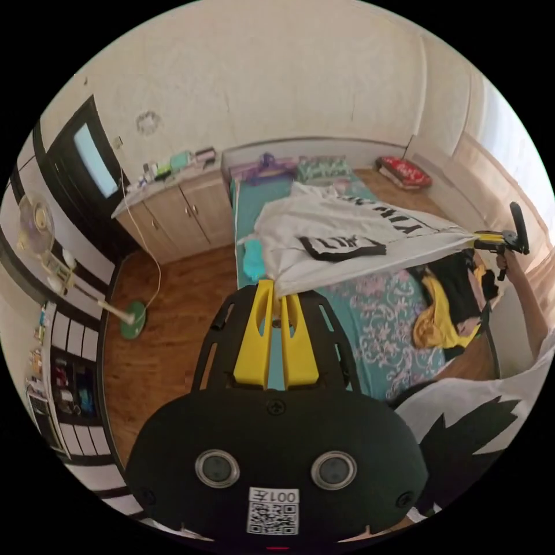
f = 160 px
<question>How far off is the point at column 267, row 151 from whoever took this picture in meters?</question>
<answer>The camera is 1.53 metres from the point at column 267, row 151.</answer>
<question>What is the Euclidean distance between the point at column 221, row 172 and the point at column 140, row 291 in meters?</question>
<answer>They're about 1.88 metres apart.</answer>
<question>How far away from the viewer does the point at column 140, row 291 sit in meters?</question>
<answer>Looks like 1.77 metres.</answer>
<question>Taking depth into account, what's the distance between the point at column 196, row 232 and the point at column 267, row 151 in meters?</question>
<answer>I'd say 1.28 metres.</answer>
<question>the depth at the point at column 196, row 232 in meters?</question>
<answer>I'd estimate 1.73 metres.</answer>
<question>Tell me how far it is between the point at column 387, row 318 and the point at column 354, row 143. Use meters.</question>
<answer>It's about 2.15 metres.</answer>
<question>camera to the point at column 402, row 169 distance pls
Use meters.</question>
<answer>Its depth is about 1.44 metres.</answer>
